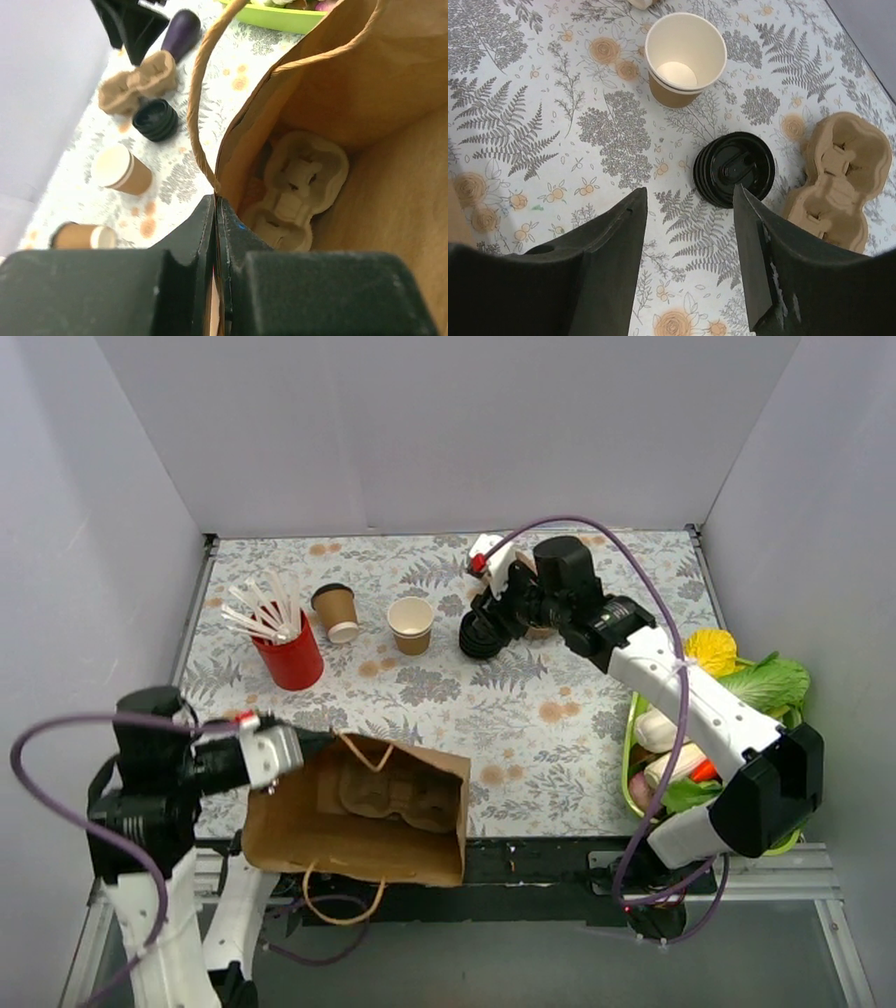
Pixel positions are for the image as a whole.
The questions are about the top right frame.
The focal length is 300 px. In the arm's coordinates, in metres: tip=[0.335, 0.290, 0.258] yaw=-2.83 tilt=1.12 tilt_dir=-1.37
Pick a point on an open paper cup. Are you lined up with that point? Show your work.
Open paper cup: pixel (684, 56)
Going straight down, the gripper lands at: (653, 214)
Offset right in the image ~ 0.030 m
Offset up in the image ~ 0.196 m
Image right, in the arm's axes = (cos(yaw), sin(yaw)) = (cos(-2.83), sin(-2.83)) = (-0.952, -0.307)
Image up, in the arm's axes = (-sin(yaw), cos(yaw)) = (0.307, -0.952)
Move = offset right * image right + offset up * image up = 0.030 * (-0.952, -0.307) + 0.196 * (0.307, -0.952) = (0.032, -0.196) m
New position = tip + move = (0.335, 0.290) + (0.032, -0.196) = (0.367, 0.094) m
Length of the move = sqrt(0.032**2 + (-0.196)**2) = 0.199 m
Lined up (within 0.02 m)? 0.199 >= 0.02, so no
